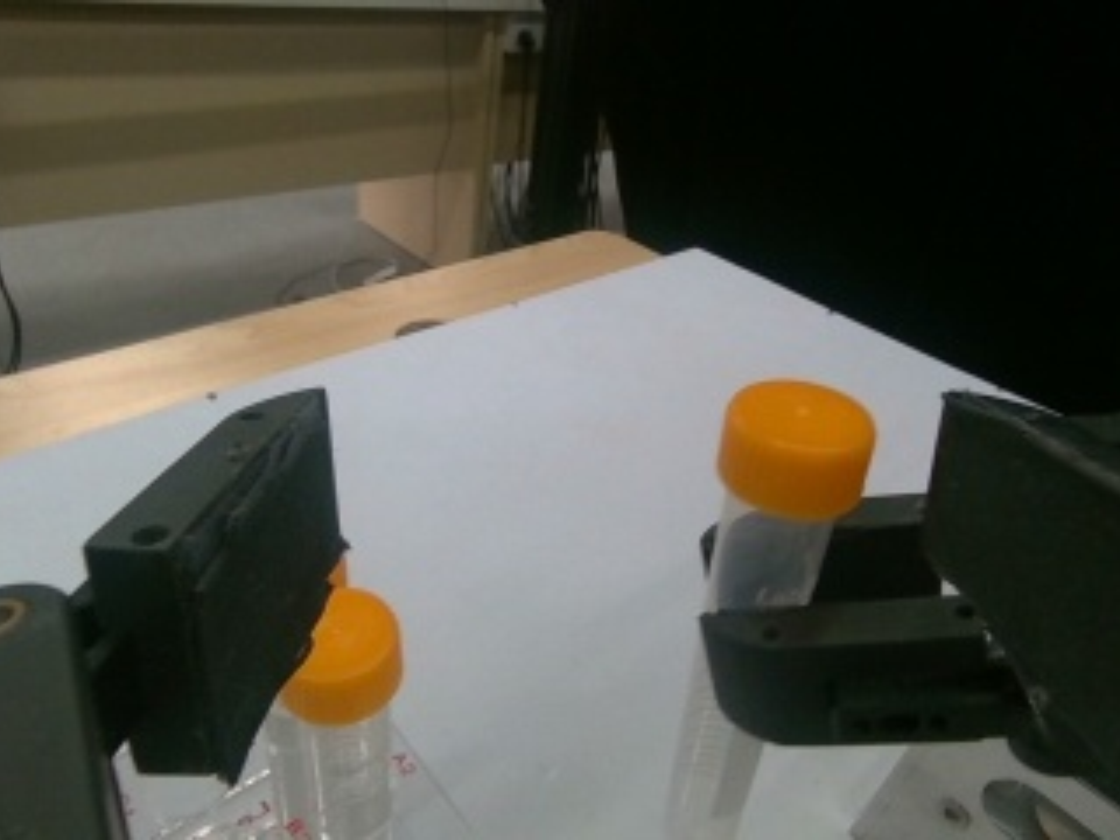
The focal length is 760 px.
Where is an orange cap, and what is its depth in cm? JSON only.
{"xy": [796, 428], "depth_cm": 10.7}
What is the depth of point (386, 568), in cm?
29.8
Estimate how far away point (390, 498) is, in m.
0.331
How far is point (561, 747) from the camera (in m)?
0.244
